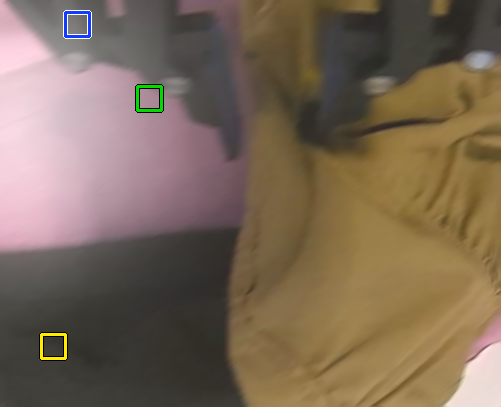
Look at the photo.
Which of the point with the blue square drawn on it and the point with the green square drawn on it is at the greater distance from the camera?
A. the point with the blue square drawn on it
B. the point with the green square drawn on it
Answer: B. the point with the green square drawn on it
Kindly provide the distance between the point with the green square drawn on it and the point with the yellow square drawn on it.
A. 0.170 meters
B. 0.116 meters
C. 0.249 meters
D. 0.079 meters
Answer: B. 0.116 meters
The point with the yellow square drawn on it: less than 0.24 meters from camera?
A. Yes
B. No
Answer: A. Yes
